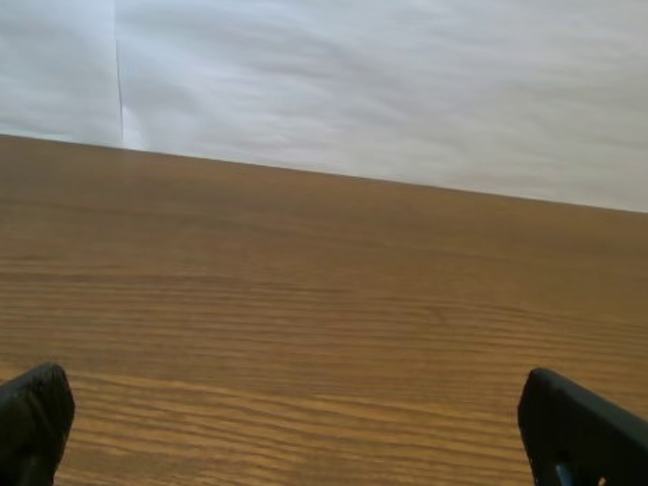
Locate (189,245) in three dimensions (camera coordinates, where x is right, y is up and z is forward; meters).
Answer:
(-0.131, -0.003, 0.436)

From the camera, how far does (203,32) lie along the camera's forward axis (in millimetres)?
534

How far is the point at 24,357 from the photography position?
0.962ft

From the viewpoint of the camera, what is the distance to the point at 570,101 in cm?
59.0

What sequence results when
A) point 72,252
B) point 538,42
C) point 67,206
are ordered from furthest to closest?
1. point 538,42
2. point 67,206
3. point 72,252

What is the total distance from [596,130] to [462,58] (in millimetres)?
209

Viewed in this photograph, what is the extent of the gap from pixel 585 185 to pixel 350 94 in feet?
1.161

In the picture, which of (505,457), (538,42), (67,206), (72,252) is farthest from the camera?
(538,42)

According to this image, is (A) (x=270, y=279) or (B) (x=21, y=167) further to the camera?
(B) (x=21, y=167)

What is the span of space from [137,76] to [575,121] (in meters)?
0.558

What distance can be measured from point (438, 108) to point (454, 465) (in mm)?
440

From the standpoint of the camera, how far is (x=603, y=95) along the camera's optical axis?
587 mm

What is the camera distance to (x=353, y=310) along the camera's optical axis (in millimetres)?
394

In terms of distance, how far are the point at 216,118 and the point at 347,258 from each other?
274mm

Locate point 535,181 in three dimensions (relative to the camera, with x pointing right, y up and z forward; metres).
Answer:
(0.291, 0.085, 0.650)

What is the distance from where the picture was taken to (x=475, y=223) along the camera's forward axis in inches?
22.53

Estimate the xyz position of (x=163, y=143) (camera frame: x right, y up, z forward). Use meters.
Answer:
(-0.218, 0.134, 0.606)

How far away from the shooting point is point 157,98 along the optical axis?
1.881ft

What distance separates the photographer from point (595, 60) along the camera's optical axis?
56.4 centimetres

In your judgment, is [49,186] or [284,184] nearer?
[49,186]

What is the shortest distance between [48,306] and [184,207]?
0.624 ft

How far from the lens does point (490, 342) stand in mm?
388

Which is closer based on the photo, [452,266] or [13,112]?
[452,266]
